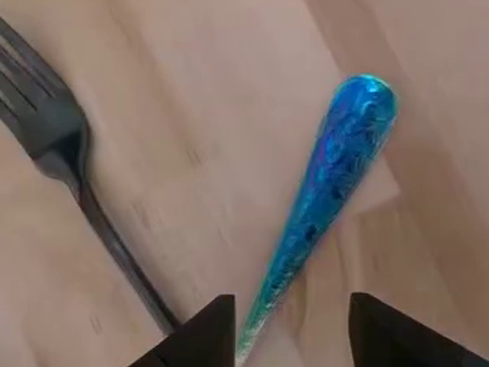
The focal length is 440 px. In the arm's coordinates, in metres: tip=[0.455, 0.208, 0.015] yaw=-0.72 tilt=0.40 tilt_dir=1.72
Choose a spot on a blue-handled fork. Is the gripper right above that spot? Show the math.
Blue-handled fork: pixel (317, 191)
Spot straight below the gripper: (311, 294)
Error right in the image ≈ 0.002 m
Error up in the image ≈ 0.028 m
Image right, in the arm's axes = (cos(yaw), sin(yaw)) = (cos(-0.72), sin(-0.72)) = (0.752, -0.659)
Image up, in the arm's axes = (-sin(yaw), cos(yaw)) = (0.659, 0.752)
Move = error right × image right + error up × image up = 0.002 × (0.752, -0.659) + 0.028 × (0.659, 0.752) = (0.020, 0.020) m
Goal = tip + move = (0.455, 0.208) + (0.020, 0.020) = (0.475, 0.228) m
Distance to move = √(0.020² + 0.020²) = 0.028 m
Lined up (within 0.02 m)? 0.028 ≥ 0.02, so no
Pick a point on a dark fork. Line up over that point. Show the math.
Dark fork: pixel (47, 115)
Spot straight below the gripper: (311, 294)
Error right in the image ≈ -0.082 m
Error up in the image ≈ 0.051 m
Image right, in the arm's axes = (cos(yaw), sin(yaw)) = (cos(-0.72), sin(-0.72)) = (0.752, -0.659)
Image up, in the arm's axes = (-sin(yaw), cos(yaw)) = (0.659, 0.752)
Move = error right × image right + error up × image up = -0.082 × (0.752, -0.659) + 0.051 × (0.659, 0.752) = (-0.028, 0.092) m
Goal = tip + move = (0.455, 0.208) + (-0.028, 0.092) = (0.427, 0.300) m
Distance to move = √((-0.028)² + 0.092²) = 0.096 m
Lined up to begin with (within 0.02 m)? 0.096 ≥ 0.02, so no
